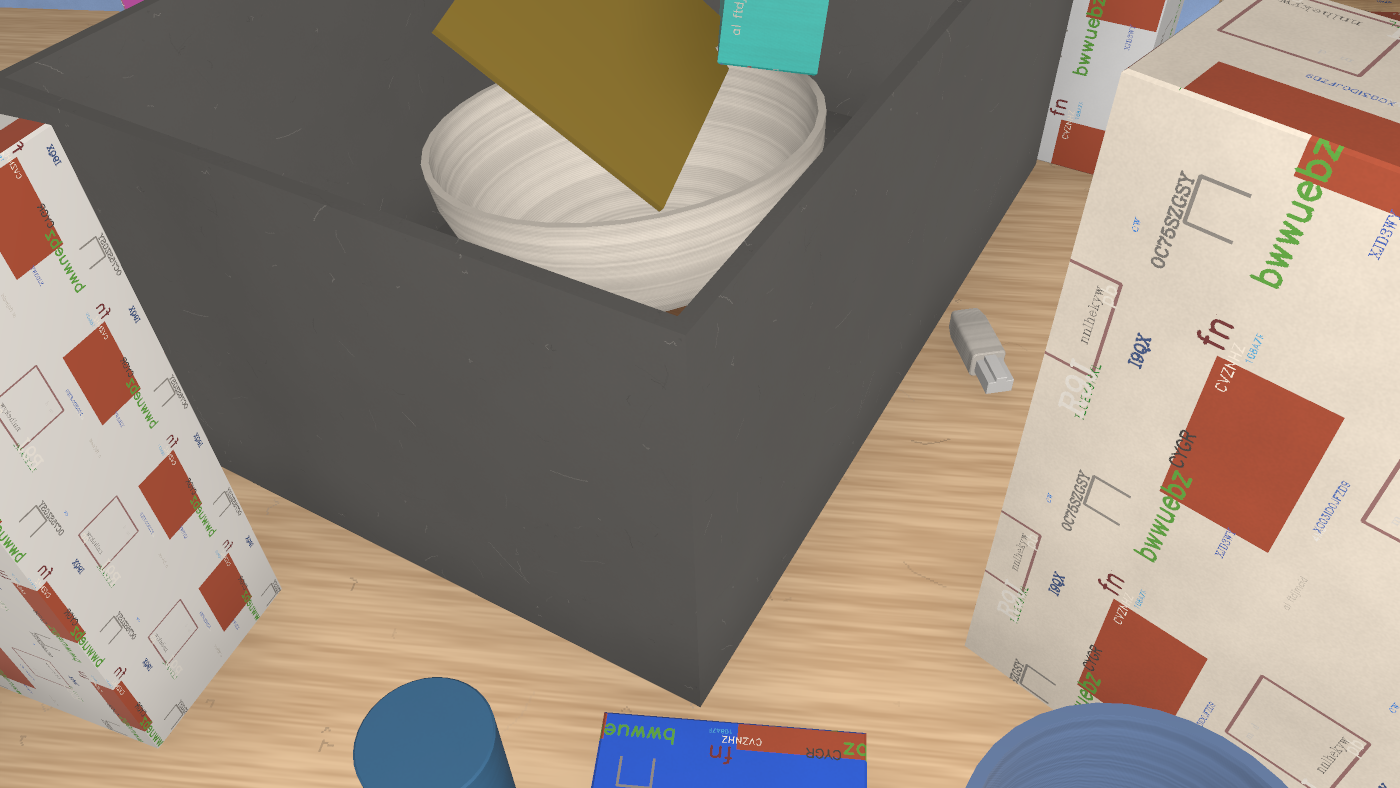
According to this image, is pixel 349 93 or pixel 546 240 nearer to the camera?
pixel 546 240

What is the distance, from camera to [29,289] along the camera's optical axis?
0.906ft

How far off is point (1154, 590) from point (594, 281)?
203 mm

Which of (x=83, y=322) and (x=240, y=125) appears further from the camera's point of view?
(x=240, y=125)

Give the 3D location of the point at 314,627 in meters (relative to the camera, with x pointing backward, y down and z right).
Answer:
(-0.398, 0.086, -0.141)

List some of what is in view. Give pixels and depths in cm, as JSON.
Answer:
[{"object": "tile", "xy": [602, 75], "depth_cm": 42.4}]

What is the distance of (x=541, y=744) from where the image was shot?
0.364 metres

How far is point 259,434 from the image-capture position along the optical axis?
414mm

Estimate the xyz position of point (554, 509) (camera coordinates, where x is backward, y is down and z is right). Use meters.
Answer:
(-0.336, 0.036, -0.045)

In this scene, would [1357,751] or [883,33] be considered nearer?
[1357,751]

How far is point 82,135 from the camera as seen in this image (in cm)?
33.6

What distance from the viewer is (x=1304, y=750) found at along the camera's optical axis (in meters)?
0.294

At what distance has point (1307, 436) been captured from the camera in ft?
0.800

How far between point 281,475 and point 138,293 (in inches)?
3.42

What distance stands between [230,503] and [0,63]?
0.523 m

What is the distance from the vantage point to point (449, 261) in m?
0.281

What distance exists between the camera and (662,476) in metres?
0.295

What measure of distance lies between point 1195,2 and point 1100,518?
0.686m
